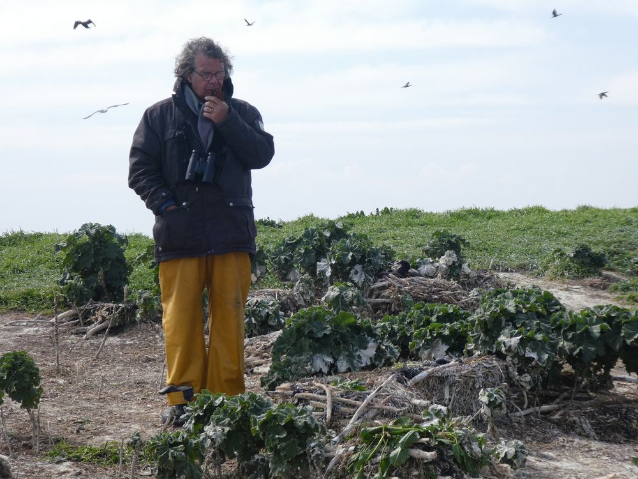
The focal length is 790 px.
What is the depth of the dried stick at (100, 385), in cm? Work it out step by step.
Edge pixels: (103, 371), (99, 399)
Real span ≈ 21.0 cm
Span in the image = √((103 − 99)² + (399 − 371)²) = 28 px
Depth = focal length × real span / span in the image = 790 × 21.0 / 28 = 592.5 cm
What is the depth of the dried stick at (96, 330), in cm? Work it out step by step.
Edge pixels: (82, 338), (110, 321)
Real span ≈ 30.8 cm
Span in the image = √((110 − 82)² + (338 − 321)²) = 33 px
Depth = focal length × real span / span in the image = 790 × 30.8 / 33 = 737.3 cm
